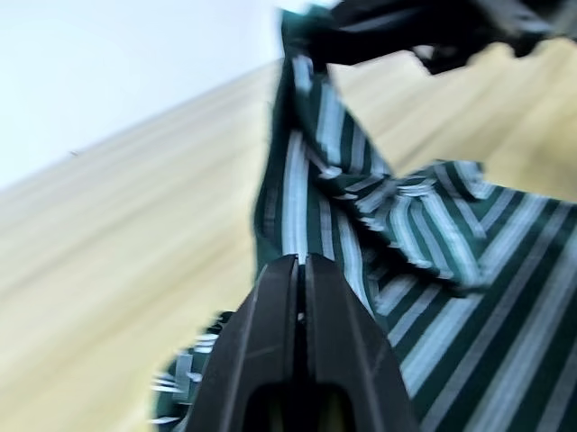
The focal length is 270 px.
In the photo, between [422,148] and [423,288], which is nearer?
[423,288]

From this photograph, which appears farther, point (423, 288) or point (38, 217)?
point (38, 217)

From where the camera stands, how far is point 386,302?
7.33 inches

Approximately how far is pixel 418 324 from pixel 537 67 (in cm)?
52.3

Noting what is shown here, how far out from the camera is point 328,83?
0.15 meters

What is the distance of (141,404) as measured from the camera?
0.17m

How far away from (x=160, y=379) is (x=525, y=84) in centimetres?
57.5

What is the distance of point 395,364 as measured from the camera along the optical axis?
0.06 meters

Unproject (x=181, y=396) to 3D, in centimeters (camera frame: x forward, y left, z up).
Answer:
(16.7, 6.8, -9.9)

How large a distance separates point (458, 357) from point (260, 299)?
0.15 m

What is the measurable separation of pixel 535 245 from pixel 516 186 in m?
0.07

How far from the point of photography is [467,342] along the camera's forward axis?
16.7cm

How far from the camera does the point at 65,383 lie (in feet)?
0.63

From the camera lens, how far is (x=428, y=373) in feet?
0.52

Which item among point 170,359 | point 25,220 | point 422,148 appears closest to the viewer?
point 170,359

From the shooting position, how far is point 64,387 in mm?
191

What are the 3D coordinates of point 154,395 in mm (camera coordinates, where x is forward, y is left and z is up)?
(173, 87, -102)

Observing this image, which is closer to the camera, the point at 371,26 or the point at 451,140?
the point at 371,26

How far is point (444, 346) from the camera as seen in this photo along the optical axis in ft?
0.55

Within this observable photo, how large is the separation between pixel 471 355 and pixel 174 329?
0.658ft

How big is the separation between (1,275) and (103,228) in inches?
4.89

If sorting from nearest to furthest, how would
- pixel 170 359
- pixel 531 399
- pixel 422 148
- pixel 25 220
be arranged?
pixel 531 399 → pixel 170 359 → pixel 422 148 → pixel 25 220

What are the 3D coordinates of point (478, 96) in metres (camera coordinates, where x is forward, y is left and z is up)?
(0.396, -0.269, 0.200)
